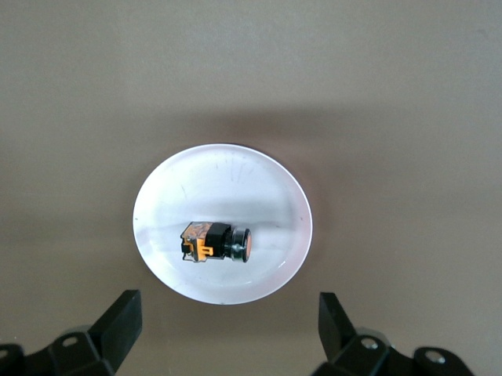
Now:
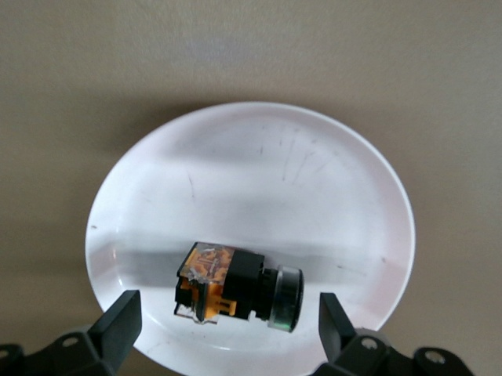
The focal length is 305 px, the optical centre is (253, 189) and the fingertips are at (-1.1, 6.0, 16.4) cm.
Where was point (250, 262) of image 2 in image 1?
[220, 227]
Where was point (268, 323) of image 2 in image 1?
[232, 258]
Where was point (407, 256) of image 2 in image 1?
[309, 215]
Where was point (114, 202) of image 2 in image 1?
[145, 205]
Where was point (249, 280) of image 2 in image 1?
[217, 235]
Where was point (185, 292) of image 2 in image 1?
[186, 246]
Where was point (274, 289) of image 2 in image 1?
[231, 240]
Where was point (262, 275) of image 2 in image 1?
[225, 233]
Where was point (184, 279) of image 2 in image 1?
[185, 239]
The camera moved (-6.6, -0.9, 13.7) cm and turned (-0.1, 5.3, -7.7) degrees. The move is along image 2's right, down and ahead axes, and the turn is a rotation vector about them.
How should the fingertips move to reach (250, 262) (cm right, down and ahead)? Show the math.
Match in image 1: (220, 227)
Lens distortion: small
With the camera's turn undone = (220, 227) rotated by (0.1, -5.3, 7.7) degrees = (186, 220)
Parallax in x = 186 - 250 = -64 px
Pixels from centre = 186 - 253 = -67 px
Depth = (focal length * move right - pixels from centre * move ahead) / parallax = (305 * (-6.6) - (-67) * 13.7) / (-64) = (-2013 - (-917.9)) / (-64) = -1095.1 / (-64) = 17.1 cm
Right of the camera = (x - centre x) * depth / focal length = (250 - 253) * 17.1 / 305 = -0.2 cm
Down from the camera = (y - centre y) * depth / focal length = (262 - 189) * 17.1 / 305 = 4.1 cm
From the fingertips = (right, down, depth) - fingertips = (-0.2, 4.1, 17.1) - (-1.1, 6.0, 16.4) = (0.9, -1.9, 0.7) cm
Between the fingers? no
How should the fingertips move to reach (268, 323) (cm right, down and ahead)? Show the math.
Match in image 1: (232, 258)
Lens distortion: small
With the camera's turn undone = (232, 258) rotated by (0.1, -5.3, 7.7) degrees = (194, 253)
Parallax in x = 194 - 268 = -74 px
Pixels from centre = 194 - 253 = -59 px
Depth = (focal length * move right - pixels from centre * move ahead) / parallax = (305 * (-6.6) - (-59) * 13.7) / (-74) = (-2013 - (-808.3)) / (-74) = -1204.7 / (-74) = 16.3 cm
Right of the camera = (x - centre x) * depth / focal length = (268 - 253) * 16.3 / 305 = 0.8 cm
Down from the camera = (y - centre y) * depth / focal length = (323 - 189) * 16.3 / 305 = 7.2 cm
From the fingertips = (right, down, depth) - fingertips = (0.8, 7.2, 16.3) - (-1.1, 6.0, 16.4) = (1.9, 1.2, -0.1) cm
Between the fingers? maybe
